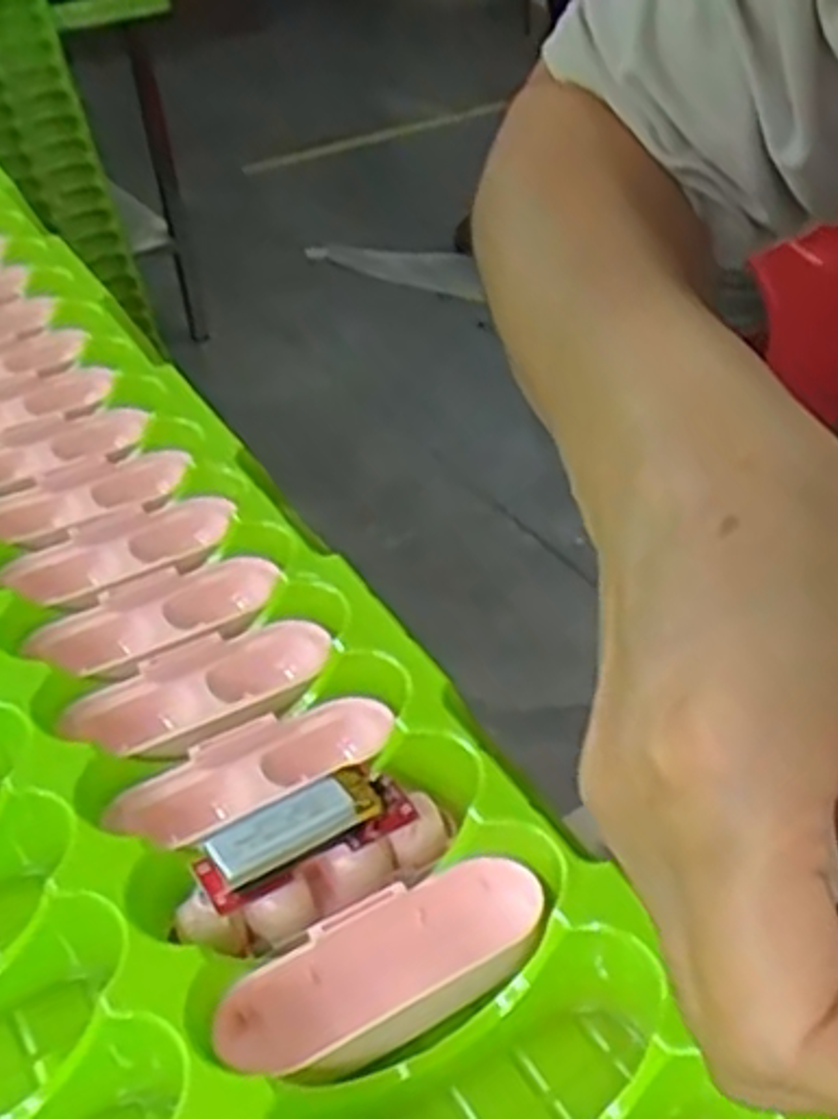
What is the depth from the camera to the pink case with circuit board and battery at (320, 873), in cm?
24.6
